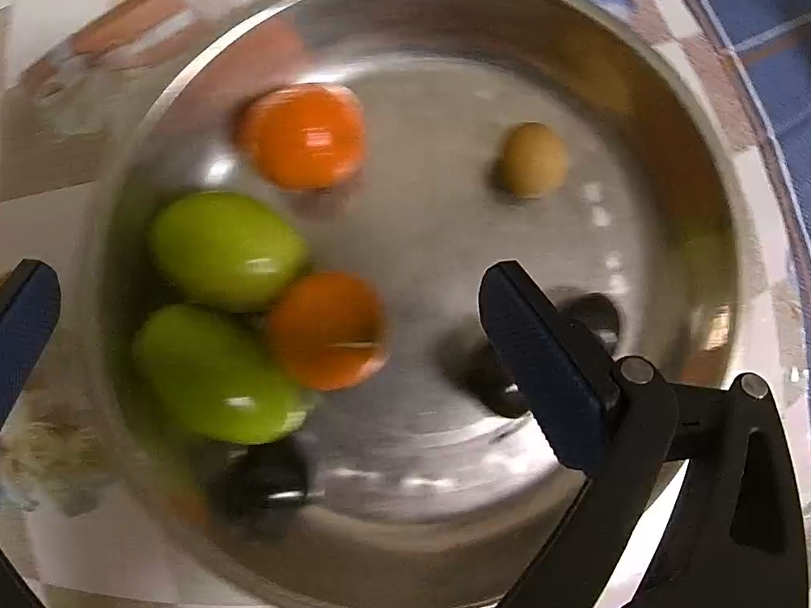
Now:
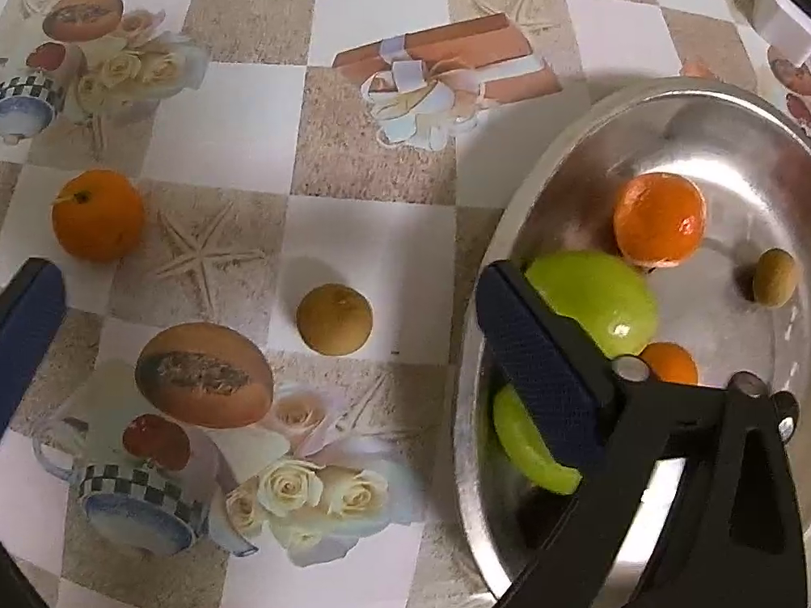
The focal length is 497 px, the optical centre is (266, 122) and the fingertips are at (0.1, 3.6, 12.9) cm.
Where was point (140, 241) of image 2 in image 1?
out of view
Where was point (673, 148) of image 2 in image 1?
[342, 51]
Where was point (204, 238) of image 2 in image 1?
out of view
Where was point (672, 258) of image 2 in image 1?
[315, 175]
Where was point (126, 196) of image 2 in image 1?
out of view
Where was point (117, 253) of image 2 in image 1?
out of view
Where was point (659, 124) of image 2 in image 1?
[306, 32]
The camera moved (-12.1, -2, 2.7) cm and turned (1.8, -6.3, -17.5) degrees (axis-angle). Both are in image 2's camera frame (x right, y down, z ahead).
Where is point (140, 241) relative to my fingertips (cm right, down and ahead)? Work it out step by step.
Match in image 1: out of view, so can't triangulate
Depth by eye: about 19.5 cm
Right of the camera: about -5.2 cm
Down from the camera: about 4.9 cm
From the fingertips = (right, down, depth) - fingertips = (-5.2, 4.9, 19.5) - (0.1, 3.6, 12.9) = (-5.3, 1.3, 6.6) cm
Between the fingers? no
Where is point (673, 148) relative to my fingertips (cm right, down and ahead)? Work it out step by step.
Match in image 1: (342, 51)
Lens distortion: too large to triangulate
Depth by eye: about 16.1 cm
Right of the camera: about 17.6 cm
Down from the camera: about 1.1 cm
From the fingertips = (right, down, depth) - fingertips = (17.6, 1.1, 16.1) - (0.1, 3.6, 12.9) = (17.5, -2.5, 3.2) cm
Between the fingers? no
